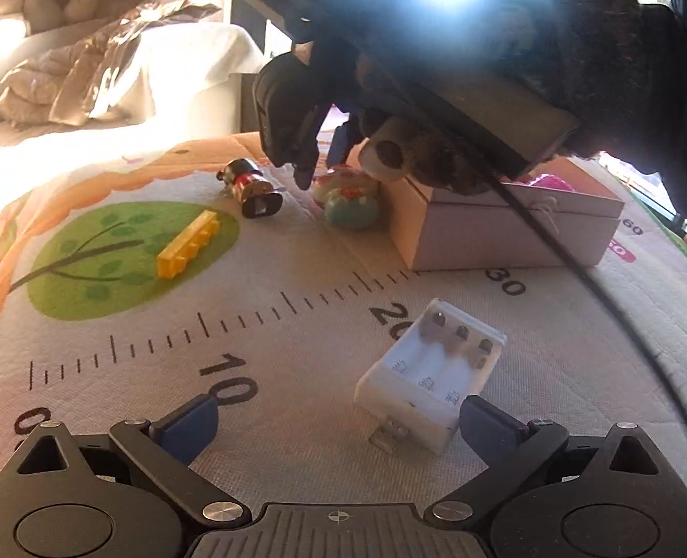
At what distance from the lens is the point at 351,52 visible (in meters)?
0.17

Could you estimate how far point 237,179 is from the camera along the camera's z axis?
0.957 feet

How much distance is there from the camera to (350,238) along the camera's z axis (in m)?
0.28

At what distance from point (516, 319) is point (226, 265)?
18.9cm

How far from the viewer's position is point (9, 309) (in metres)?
0.18

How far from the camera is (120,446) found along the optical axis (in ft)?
0.24

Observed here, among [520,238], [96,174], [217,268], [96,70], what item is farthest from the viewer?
[96,70]

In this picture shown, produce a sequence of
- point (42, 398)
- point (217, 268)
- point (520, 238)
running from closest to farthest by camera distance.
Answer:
point (42, 398) < point (217, 268) < point (520, 238)

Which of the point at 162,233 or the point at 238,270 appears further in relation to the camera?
the point at 162,233

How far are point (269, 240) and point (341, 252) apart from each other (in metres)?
0.05

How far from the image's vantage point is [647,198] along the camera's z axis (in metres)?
1.63

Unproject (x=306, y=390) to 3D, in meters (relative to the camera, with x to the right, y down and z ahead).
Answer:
(-0.017, 0.051, 0.174)

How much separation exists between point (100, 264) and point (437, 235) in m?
0.22

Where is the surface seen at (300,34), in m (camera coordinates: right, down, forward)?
(-0.019, -0.115, 0.156)

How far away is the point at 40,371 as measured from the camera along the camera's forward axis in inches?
5.96

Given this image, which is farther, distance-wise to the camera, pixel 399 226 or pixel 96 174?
pixel 96 174

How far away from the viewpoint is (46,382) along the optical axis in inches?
5.80

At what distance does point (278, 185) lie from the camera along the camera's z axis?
340mm

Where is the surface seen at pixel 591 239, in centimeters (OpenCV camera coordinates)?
(20.8, -3.6, 28.0)

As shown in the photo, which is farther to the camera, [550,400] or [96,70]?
[96,70]

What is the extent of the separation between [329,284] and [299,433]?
105 mm

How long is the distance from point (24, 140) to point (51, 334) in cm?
82.5

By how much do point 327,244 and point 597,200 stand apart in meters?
0.21
